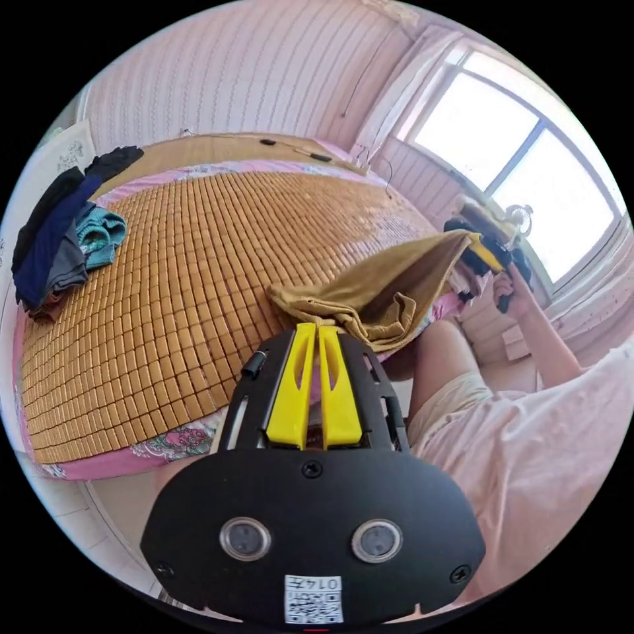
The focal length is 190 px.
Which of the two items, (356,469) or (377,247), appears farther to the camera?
(377,247)

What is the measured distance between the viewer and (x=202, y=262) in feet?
1.527

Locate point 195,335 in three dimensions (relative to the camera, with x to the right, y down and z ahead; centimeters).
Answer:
(-30.0, 3.2, 37.9)

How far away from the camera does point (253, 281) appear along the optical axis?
49.5 cm

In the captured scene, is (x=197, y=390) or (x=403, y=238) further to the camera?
(x=403, y=238)

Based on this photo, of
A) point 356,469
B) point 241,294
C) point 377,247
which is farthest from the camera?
point 377,247

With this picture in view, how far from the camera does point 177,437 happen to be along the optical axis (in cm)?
28.1

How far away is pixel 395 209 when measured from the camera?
3.691 ft

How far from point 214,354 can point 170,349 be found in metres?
0.113

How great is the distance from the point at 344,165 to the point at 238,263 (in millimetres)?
1532

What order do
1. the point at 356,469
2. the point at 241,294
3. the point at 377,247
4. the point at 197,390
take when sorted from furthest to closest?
the point at 377,247 > the point at 241,294 > the point at 197,390 > the point at 356,469

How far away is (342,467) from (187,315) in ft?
1.605

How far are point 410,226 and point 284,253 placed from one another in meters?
0.960

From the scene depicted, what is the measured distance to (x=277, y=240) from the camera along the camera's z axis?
594 millimetres

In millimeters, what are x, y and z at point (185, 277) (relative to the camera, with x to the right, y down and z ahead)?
(-381, -125, 428)

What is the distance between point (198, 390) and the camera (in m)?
0.332

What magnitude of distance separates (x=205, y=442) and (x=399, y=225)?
4.359ft

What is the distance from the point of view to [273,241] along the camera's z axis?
587 mm

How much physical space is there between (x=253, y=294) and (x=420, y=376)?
599 mm

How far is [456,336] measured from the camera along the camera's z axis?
0.595 meters

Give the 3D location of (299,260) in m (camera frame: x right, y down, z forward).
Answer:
(-0.073, -0.202, 0.585)

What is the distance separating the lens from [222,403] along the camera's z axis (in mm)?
341

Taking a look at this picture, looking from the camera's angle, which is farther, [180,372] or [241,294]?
[241,294]
